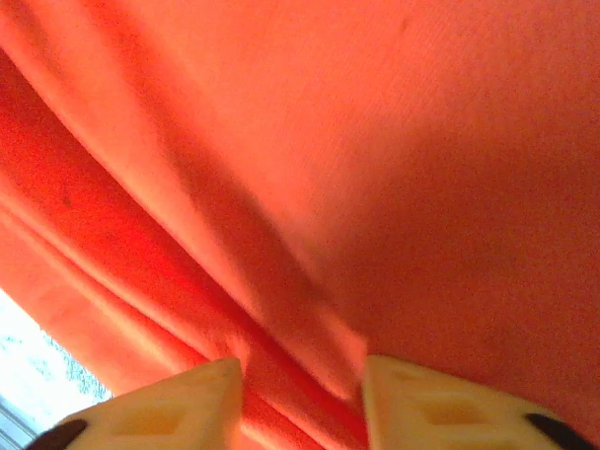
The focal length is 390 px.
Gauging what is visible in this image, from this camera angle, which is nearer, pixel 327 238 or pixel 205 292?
pixel 327 238

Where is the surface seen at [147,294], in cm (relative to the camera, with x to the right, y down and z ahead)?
(-4.3, 2.0, 10.7)

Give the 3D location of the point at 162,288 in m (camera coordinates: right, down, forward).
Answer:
(-0.039, 0.018, 0.108)

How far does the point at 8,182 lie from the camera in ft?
0.373

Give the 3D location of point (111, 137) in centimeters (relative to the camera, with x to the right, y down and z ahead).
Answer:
(-4.8, -2.2, 9.6)

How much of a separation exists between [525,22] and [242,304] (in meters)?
0.080

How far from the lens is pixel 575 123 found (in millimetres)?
55

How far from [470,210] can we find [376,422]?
4.8 cm

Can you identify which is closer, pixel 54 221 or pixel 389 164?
pixel 389 164

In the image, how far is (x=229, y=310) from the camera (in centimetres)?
10.2

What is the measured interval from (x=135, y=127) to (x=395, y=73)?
62mm

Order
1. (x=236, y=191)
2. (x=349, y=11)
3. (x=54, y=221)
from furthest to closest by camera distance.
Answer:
(x=54, y=221) → (x=236, y=191) → (x=349, y=11)

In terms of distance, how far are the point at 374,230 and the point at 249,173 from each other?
3.0cm

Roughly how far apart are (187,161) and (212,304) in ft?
0.128

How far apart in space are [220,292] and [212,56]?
0.191 feet

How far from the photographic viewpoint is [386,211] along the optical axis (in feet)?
0.240

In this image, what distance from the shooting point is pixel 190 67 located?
0.081m

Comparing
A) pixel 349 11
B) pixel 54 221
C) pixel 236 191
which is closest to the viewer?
pixel 349 11

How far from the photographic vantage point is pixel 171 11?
0.077 m

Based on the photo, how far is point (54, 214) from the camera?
113 mm

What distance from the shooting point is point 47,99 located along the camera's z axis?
103mm

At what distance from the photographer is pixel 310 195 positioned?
7.9cm
